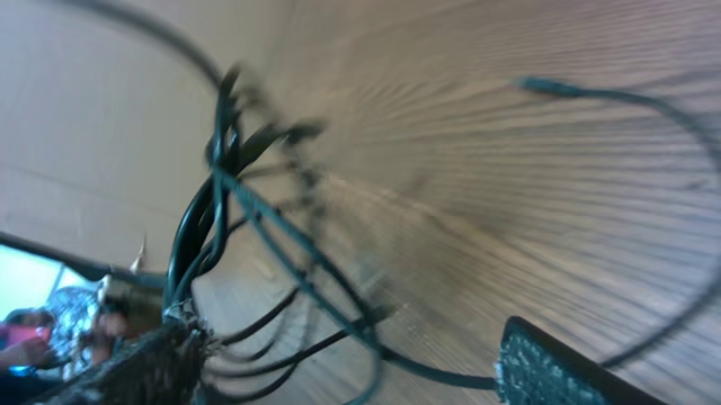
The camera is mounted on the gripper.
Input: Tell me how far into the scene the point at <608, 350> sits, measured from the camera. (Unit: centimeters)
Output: 18.8 cm
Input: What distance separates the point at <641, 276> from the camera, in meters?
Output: 0.187 m
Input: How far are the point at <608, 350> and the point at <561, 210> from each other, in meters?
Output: 0.083 m
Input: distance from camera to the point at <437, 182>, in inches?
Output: 12.6 in
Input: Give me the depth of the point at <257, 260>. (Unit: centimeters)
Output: 56.4 cm
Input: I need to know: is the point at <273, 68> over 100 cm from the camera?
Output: No
